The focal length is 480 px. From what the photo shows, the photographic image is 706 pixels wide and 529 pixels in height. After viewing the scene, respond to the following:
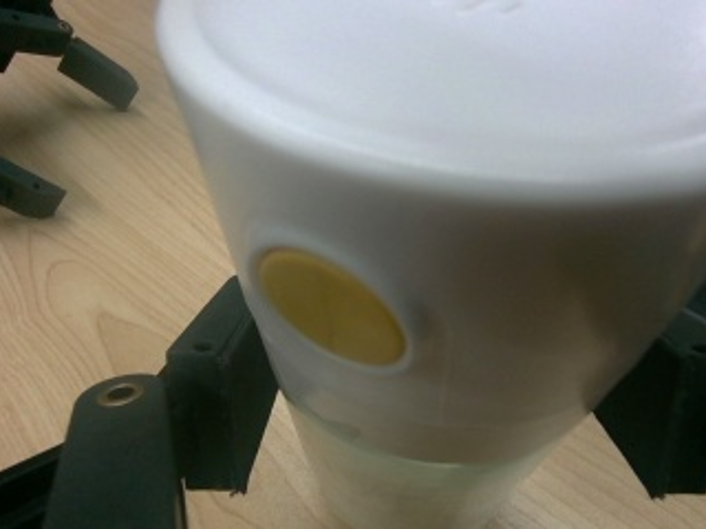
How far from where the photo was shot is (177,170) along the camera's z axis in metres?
0.238

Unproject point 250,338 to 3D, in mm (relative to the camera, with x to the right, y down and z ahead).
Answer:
(-16, 12, 76)

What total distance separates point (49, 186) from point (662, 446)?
0.765 feet

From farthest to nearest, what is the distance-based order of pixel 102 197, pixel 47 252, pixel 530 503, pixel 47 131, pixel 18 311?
pixel 47 131 → pixel 102 197 → pixel 47 252 → pixel 18 311 → pixel 530 503

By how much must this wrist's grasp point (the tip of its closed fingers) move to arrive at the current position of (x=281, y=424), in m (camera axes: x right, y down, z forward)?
(-0.037, 0.040, 0.035)

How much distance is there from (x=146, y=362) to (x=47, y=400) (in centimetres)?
3.1

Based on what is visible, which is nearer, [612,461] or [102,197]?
[612,461]

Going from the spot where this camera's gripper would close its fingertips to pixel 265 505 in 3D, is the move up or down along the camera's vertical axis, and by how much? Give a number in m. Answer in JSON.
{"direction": "down", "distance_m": 0.059}

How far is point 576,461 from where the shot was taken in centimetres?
13.6

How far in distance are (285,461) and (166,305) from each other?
0.077 meters

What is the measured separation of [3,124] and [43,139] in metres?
0.033

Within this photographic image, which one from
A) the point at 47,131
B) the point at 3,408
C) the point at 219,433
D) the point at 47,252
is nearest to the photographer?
the point at 219,433

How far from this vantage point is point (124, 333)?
17.6 centimetres

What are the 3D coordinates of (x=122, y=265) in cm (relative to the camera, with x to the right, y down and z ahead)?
(-9.2, 0.0, 19.8)

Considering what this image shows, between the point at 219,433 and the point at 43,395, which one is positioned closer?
the point at 219,433

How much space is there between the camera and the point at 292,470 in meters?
0.141

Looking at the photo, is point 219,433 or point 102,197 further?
point 102,197

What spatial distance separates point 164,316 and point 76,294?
0.127 feet

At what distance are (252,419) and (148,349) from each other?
108 millimetres

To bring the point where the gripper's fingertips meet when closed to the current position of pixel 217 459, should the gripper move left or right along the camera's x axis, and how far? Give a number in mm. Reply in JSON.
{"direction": "left", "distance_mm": 36}

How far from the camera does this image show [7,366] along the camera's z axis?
169mm

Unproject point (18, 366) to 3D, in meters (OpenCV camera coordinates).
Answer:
(-0.113, 0.035, 0.169)

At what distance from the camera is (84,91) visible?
29.3cm

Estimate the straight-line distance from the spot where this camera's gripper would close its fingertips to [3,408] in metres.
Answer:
0.142

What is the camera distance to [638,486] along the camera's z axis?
0.131 m

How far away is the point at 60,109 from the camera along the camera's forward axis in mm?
281

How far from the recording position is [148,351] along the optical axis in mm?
170
